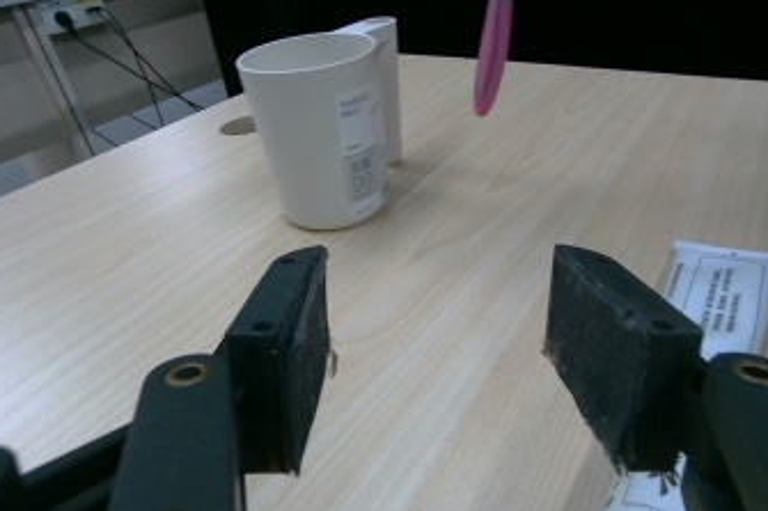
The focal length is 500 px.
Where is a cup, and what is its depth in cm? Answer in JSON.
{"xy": [312, 72], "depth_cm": 23.8}
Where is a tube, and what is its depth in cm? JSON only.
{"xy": [721, 287], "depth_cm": 20.4}
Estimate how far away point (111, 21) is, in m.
1.388
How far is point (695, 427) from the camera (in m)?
0.069
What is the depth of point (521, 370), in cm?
20.0
